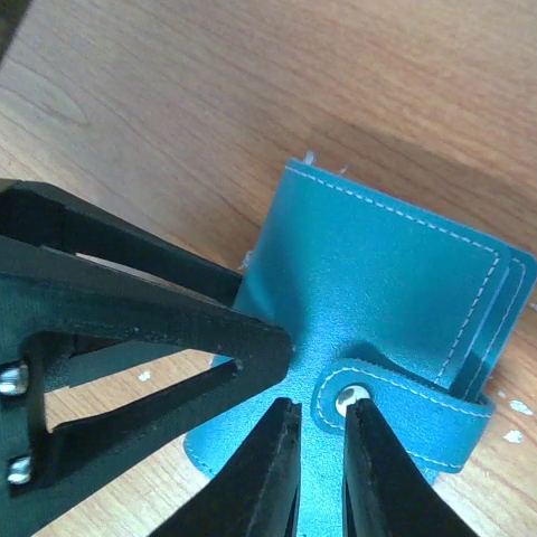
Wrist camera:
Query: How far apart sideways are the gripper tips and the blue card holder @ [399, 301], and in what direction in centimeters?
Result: right 1.9
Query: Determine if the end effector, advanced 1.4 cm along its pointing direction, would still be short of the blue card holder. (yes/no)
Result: yes
